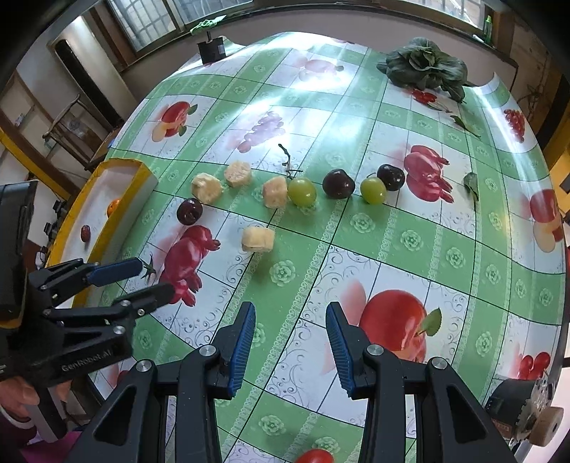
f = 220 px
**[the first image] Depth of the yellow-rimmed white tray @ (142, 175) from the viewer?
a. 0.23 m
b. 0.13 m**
a

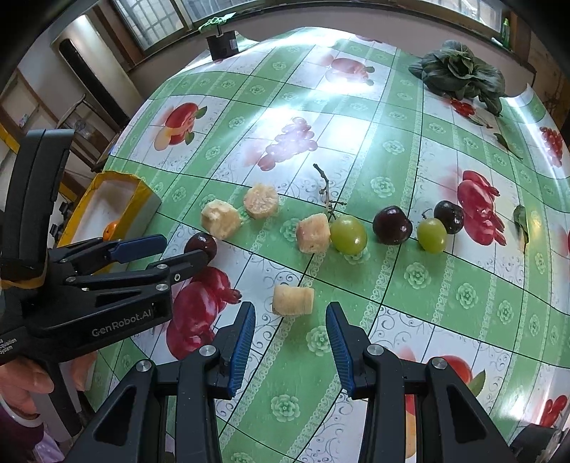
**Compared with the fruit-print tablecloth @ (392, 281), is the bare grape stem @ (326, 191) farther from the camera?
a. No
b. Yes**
b

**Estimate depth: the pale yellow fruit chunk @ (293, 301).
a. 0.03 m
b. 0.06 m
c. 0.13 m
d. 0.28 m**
c

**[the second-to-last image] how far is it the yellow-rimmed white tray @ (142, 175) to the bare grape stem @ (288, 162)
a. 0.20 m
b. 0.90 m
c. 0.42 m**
a

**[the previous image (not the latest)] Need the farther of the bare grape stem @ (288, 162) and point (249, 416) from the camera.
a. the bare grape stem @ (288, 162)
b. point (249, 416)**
a

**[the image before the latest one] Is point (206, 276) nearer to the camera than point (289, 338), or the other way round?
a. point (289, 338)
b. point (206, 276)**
a

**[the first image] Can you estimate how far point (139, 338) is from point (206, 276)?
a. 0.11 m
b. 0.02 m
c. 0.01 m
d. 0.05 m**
a

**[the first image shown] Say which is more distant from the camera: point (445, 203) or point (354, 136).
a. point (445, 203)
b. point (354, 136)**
b

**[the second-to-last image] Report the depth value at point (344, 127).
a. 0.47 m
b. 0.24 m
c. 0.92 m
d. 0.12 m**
b

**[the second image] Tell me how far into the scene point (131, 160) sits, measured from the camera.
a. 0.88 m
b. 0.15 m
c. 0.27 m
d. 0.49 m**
c

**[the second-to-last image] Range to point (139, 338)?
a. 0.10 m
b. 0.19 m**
b

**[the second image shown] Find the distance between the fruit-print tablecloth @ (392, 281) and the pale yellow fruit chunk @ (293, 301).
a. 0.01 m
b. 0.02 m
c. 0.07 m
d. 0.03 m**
c

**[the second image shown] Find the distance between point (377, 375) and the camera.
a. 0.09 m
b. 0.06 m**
b

